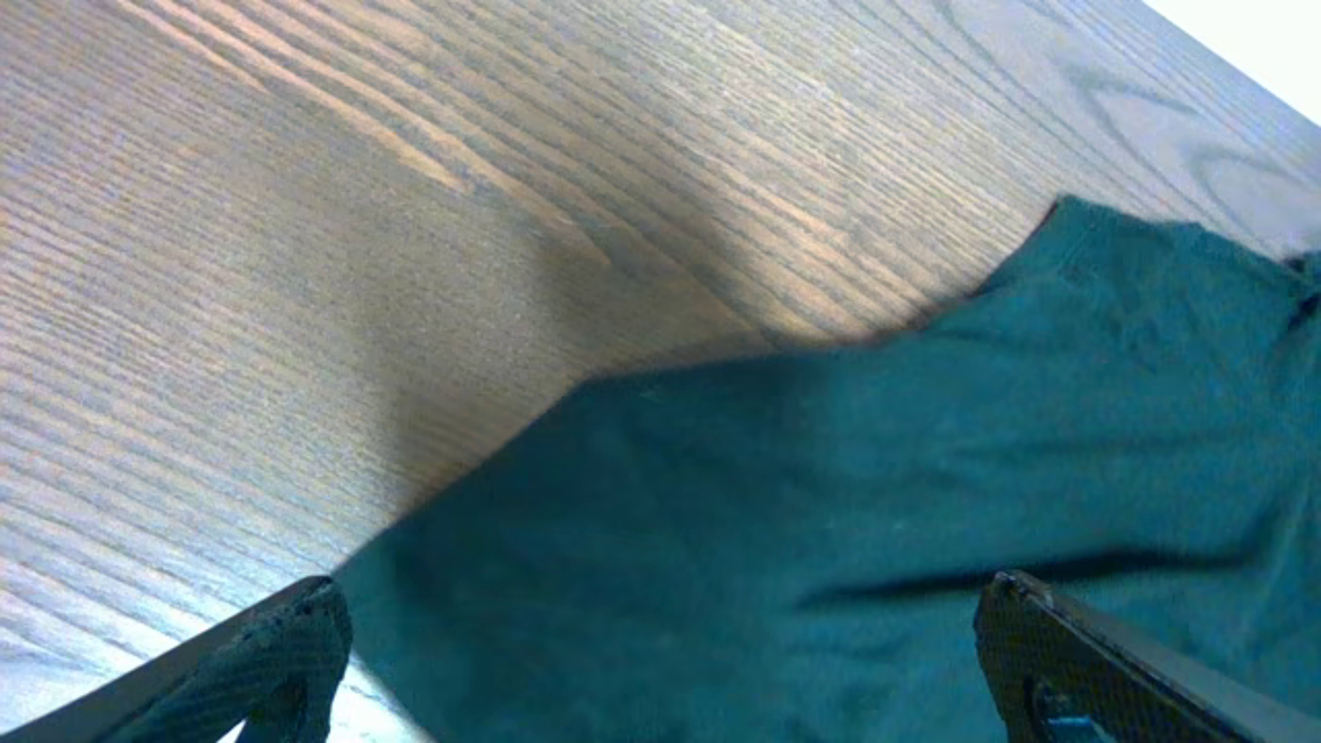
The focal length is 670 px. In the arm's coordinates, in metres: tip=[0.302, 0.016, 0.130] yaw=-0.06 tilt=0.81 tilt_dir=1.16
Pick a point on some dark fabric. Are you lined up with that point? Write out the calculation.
Dark fabric: pixel (694, 574)
Going straight down, the gripper lands at: (517, 587)
Offset right in the picture ≈ 0.063 m
Offset up in the picture ≈ 0.005 m
Picture right, in the arm's axes = (cos(yaw), sin(yaw)) = (cos(-0.06), sin(-0.06)) = (0.998, -0.060)
Picture up, in the arm's axes = (-sin(yaw), cos(yaw)) = (0.060, 0.998)
Move = offset right × picture right + offset up × picture up = 0.063 × (0.998, -0.060) + 0.005 × (0.060, 0.998) = (0.063, 0.001) m
Goal = tip + move = (0.302, 0.016) + (0.063, 0.001) = (0.365, 0.017) m
Length of the move = √(0.063² + 0.001²) = 0.063 m
Lined up (within 0.02 m)? 0.063 ≥ 0.02, so no
